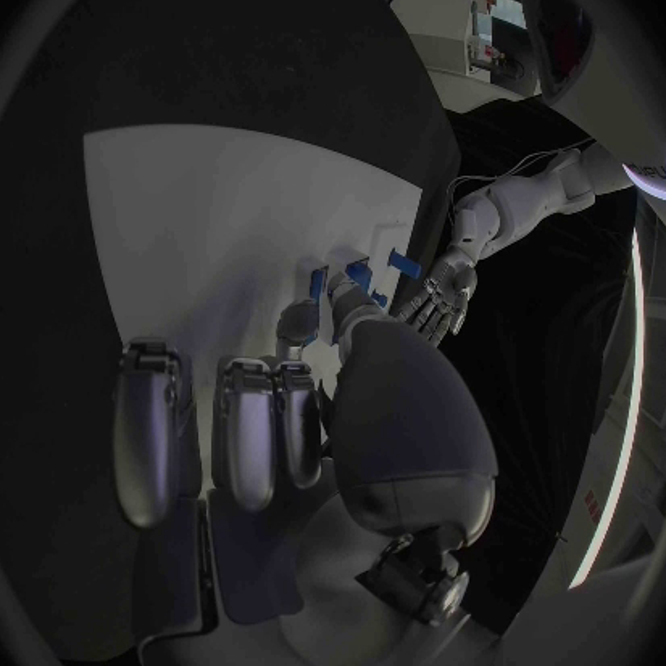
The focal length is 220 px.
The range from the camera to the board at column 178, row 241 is 8.0 cm.
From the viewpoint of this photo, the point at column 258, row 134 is 9.0 cm away.
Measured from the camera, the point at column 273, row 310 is 15.3 cm away.
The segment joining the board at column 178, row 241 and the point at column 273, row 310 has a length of 8.1 cm.
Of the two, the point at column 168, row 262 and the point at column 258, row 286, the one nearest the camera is the point at column 168, row 262.
